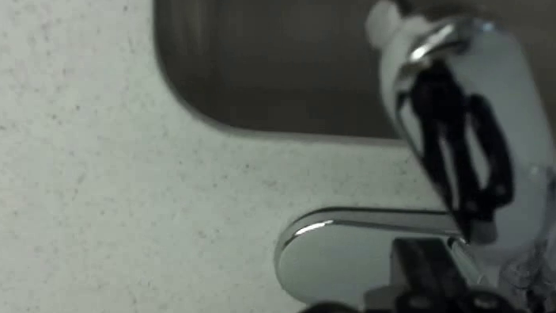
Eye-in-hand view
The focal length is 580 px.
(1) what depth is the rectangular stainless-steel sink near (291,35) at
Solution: 390 millimeters.
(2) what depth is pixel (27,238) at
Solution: 278 millimeters.
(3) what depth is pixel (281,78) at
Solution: 396 millimeters.
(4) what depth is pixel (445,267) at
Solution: 143 millimeters.
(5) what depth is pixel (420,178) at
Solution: 287 millimeters.
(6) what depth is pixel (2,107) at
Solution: 245 millimeters.
